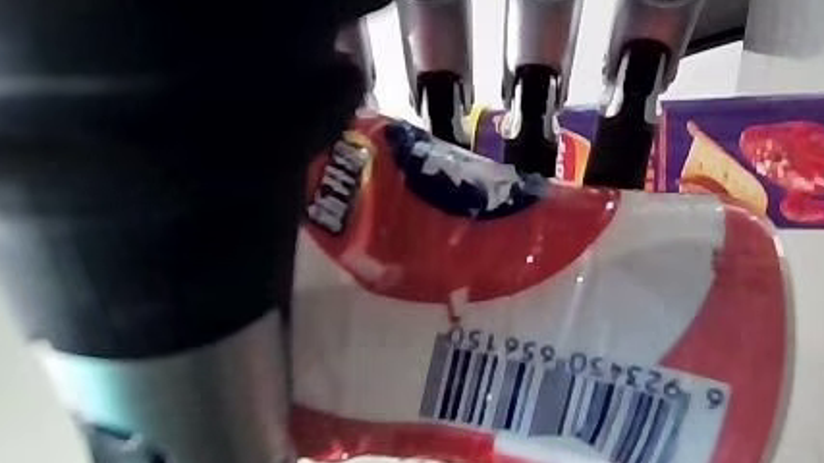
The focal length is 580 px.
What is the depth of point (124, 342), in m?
0.063
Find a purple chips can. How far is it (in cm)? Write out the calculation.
Position in the image: (809, 163)
Edge pixels: (800, 97), (800, 226)
Apparent size = 226 - 97 = 129 px
Physical size ≈ 4.9 cm
Distance = focal length · physical size / apparent size = 580 · 4.9 / 129 = 22.0 cm
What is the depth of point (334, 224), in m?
0.098
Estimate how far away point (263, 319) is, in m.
0.070
